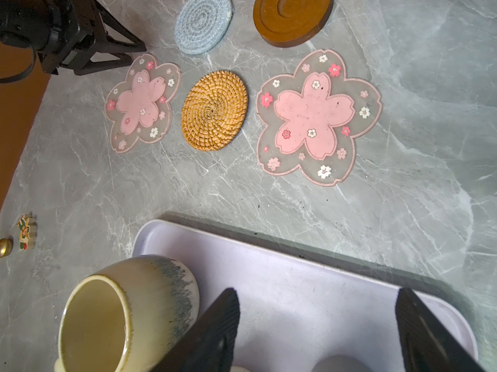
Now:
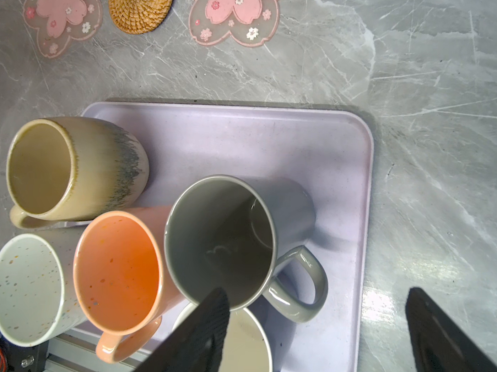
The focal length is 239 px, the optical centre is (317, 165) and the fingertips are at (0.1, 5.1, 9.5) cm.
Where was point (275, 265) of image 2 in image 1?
out of view
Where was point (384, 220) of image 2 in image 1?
out of view
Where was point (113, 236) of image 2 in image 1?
out of view
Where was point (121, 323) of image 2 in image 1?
out of view
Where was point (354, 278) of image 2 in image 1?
out of view
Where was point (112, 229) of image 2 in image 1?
out of view
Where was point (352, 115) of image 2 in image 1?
[448, 305]
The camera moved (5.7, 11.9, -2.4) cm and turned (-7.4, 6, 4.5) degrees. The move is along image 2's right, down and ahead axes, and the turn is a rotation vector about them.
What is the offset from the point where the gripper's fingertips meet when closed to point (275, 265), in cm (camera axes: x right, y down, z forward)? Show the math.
In image 1: out of view, so can't triangulate
Depth ≈ 14.9 cm
Right of the camera ≈ -2.6 cm
Down from the camera ≈ 5.8 cm
From the fingertips = (right, down, depth) - fingertips = (-2.6, 5.8, 14.9) - (0.1, 5.1, 9.5) = (-2.7, 0.7, 5.4) cm
Between the fingers? no
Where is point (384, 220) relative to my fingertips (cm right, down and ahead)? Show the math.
In image 1: out of view, so can't triangulate
Depth ≈ 24.2 cm
Right of the camera ≈ 6.8 cm
Down from the camera ≈ 5.2 cm
From the fingertips = (right, down, depth) - fingertips = (6.8, 5.2, 24.2) - (0.1, 5.1, 9.5) = (6.7, 0.1, 14.7) cm
Between the fingers? no
